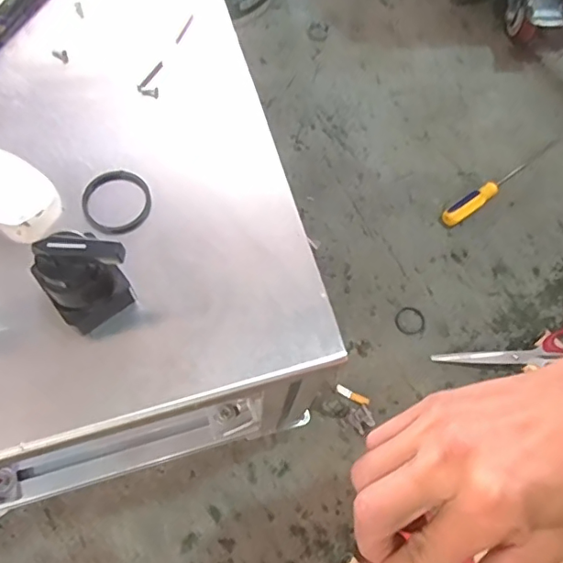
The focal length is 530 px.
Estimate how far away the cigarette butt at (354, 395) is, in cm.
59.3
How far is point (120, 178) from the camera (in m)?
0.266
